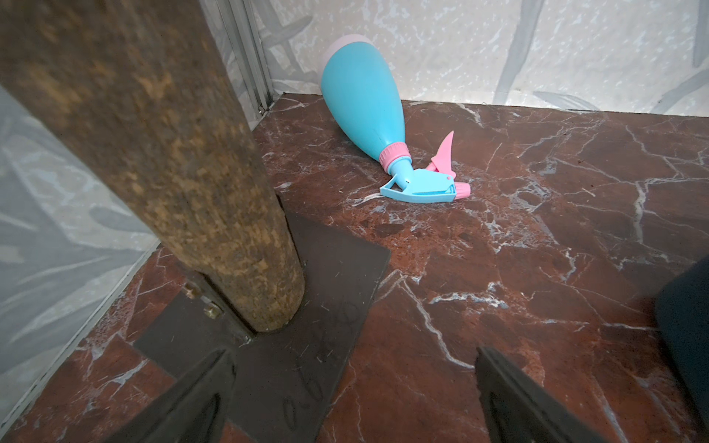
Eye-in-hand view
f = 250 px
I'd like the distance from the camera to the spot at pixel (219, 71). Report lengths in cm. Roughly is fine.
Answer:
8 centimeters
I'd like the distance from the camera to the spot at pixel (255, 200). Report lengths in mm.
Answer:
107 millimeters
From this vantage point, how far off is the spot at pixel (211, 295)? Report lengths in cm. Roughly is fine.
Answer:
13 centimeters
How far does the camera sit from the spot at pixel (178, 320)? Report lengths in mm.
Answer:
184 millimeters
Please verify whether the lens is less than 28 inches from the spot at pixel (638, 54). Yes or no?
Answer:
yes
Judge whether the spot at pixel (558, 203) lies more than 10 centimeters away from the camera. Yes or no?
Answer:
yes
